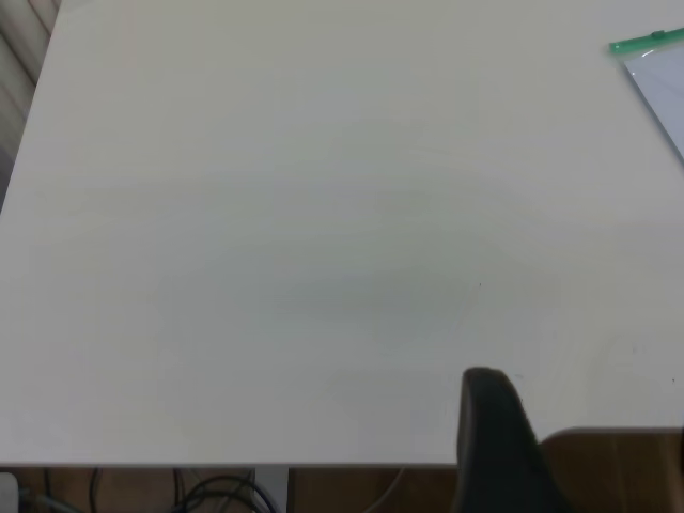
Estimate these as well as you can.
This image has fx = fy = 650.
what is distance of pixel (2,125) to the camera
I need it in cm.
63.6 cm
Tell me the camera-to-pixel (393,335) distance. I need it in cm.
49.1 cm
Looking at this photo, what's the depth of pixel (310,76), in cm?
60.1 cm
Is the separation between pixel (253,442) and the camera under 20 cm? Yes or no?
no
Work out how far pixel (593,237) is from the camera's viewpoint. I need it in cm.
51.7 cm
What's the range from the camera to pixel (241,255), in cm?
52.6 cm
